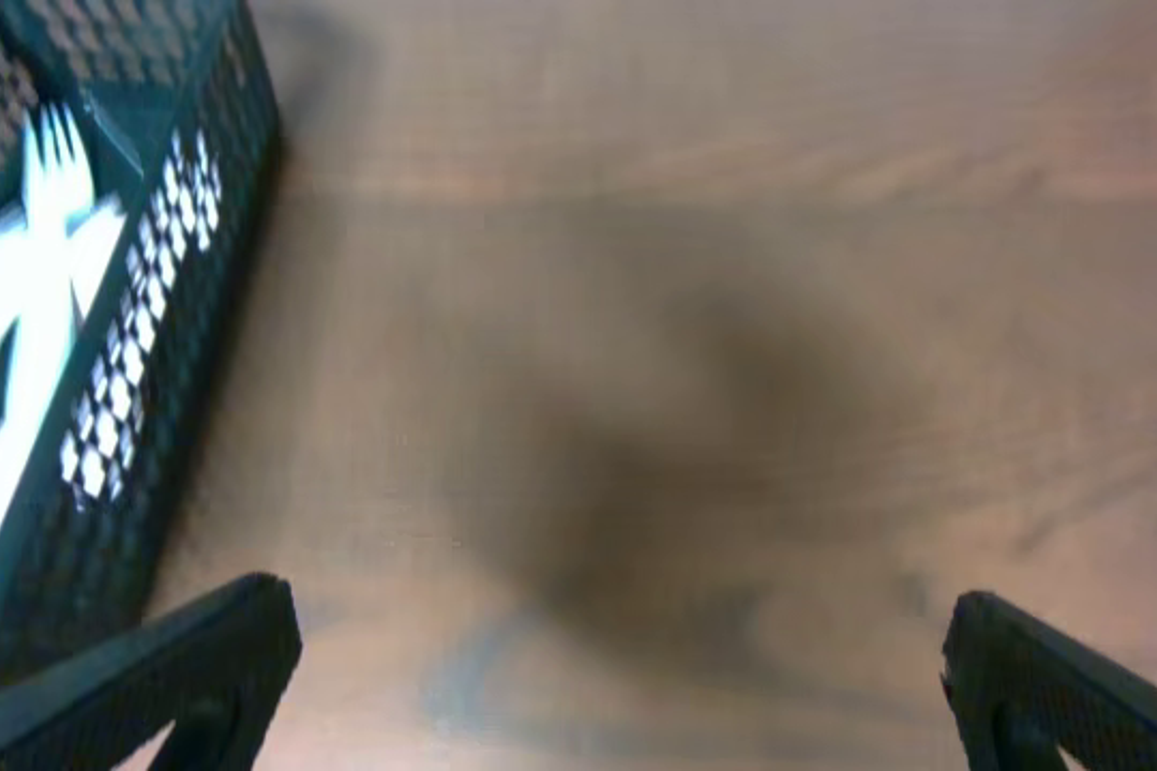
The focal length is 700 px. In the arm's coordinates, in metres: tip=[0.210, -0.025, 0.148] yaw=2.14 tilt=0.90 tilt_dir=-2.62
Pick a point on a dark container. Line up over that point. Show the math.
Dark container: pixel (153, 63)
Where the gripper would land: (590, 694)
Gap right in the image ≈ -0.205 m
Gap up in the image ≈ 0.259 m
Image right, in the arm's axes = (cos(yaw), sin(yaw)) = (cos(2.14), sin(2.14)) = (-0.539, 0.842)
Image up, in the arm's axes = (-sin(yaw), cos(yaw)) = (-0.842, -0.539)
Move = gap right * image right + gap up * image up = -0.205 * (-0.539, 0.842) + 0.259 * (-0.842, -0.539) = (-0.108, -0.312) m
Target = tip + move = (0.210, -0.025) + (-0.108, -0.312) = (0.102, -0.337) m
Distance to move = sqrt((-0.108)^2 + (-0.312)^2) = 0.330 m
Lined up to begin with (within 0.02 m)? 0.330 >= 0.02, so no
